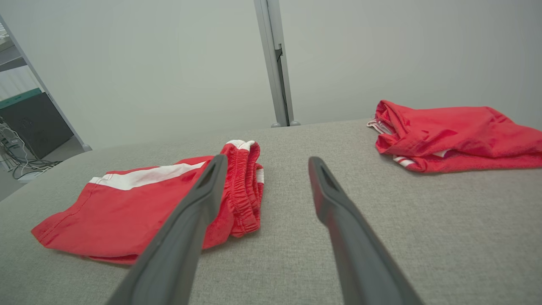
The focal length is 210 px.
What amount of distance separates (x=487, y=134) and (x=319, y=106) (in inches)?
18.80

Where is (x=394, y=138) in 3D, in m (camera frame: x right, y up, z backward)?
(0.179, 0.014, -0.299)

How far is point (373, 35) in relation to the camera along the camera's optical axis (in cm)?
56.9

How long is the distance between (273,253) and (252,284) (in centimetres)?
3.3

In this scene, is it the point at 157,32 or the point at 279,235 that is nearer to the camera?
the point at 279,235

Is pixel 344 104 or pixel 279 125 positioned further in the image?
pixel 279 125

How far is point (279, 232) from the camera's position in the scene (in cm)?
21.8

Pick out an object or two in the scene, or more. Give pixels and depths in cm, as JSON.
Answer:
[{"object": "post", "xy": [275, 63], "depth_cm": 66.0}]

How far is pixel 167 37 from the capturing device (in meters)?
0.668

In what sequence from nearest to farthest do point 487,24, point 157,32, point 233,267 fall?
point 233,267, point 487,24, point 157,32

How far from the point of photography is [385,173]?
26.4cm

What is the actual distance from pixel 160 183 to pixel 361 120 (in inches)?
15.28

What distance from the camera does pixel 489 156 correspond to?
0.814ft

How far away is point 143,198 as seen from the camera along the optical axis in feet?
0.924

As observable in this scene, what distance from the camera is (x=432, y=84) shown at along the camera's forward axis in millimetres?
606

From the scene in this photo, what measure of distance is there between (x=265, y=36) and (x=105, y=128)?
2.737 feet

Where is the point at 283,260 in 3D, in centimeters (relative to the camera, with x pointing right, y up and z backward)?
(1.2, -10.6, -19.4)

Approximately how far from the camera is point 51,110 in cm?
173.8
